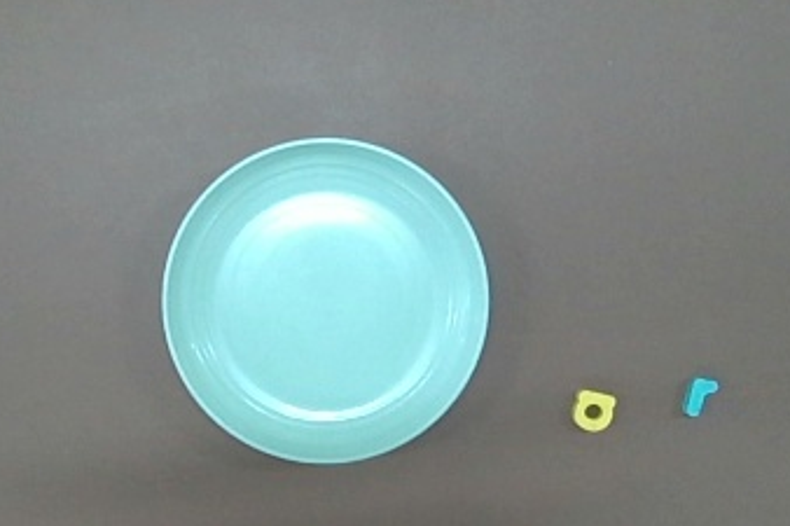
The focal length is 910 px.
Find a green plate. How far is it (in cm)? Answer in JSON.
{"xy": [328, 295], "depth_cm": 56.4}
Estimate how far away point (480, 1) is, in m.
0.550
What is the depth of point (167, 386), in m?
0.578
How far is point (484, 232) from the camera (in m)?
0.567
